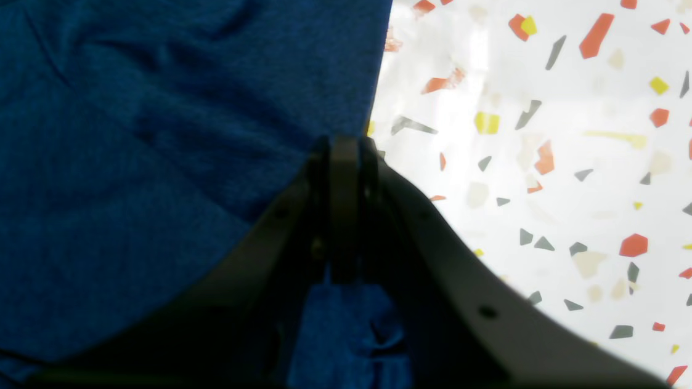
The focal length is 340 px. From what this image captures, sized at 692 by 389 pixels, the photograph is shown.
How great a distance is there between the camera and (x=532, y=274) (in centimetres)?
16.9

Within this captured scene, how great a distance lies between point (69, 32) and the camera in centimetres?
15.8

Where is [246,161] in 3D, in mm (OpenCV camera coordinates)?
(-48, -16, 164)

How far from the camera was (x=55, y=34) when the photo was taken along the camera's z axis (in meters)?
0.16

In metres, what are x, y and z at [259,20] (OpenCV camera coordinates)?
(-0.040, -0.080, 0.155)

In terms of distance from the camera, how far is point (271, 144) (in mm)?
163

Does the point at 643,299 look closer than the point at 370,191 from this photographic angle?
No

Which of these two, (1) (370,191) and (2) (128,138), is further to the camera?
(2) (128,138)

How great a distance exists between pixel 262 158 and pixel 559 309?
0.17 meters

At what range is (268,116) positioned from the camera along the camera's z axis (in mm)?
161

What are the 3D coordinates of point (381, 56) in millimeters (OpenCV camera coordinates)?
(17, -64, 155)

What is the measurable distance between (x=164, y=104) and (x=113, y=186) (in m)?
0.05

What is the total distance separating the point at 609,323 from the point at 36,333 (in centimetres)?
29.9

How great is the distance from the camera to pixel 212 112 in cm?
16.2

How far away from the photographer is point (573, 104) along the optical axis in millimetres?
156

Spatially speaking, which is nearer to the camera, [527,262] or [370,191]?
[370,191]

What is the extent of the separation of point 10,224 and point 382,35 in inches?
8.19

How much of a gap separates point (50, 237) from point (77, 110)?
0.07 m

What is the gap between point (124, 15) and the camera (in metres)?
0.16

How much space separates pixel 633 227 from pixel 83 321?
28.4cm

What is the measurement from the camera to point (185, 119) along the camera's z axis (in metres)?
0.16
